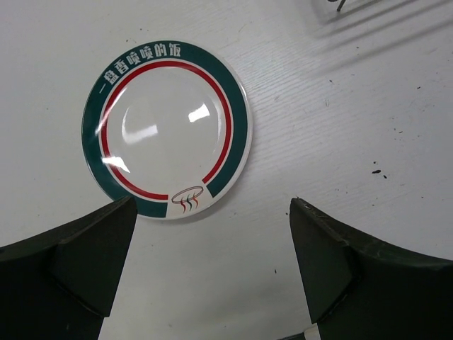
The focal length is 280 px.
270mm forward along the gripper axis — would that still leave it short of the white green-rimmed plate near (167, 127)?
no
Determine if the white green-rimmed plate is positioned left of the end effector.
yes
